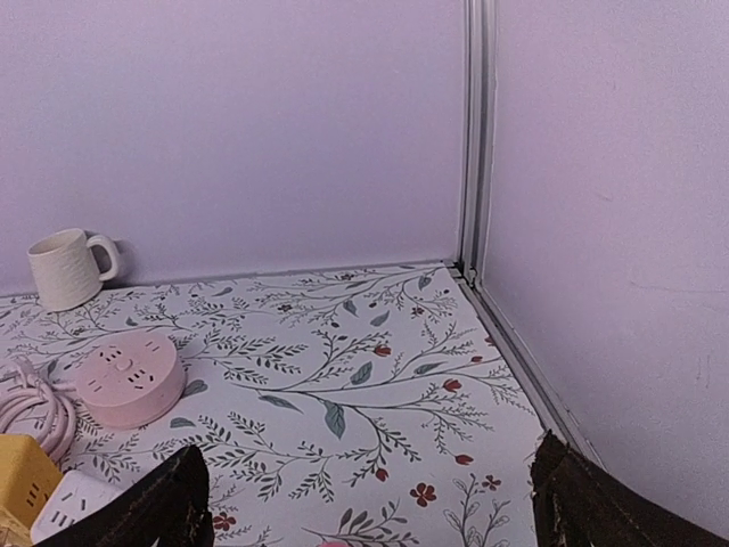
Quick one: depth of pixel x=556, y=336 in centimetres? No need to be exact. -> 34 centimetres.
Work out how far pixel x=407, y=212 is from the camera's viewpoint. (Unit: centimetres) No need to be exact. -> 51 centimetres.
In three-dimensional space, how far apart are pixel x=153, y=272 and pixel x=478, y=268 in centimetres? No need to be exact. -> 46 centimetres.
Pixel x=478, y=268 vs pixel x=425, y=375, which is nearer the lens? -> Pixel x=425, y=375.
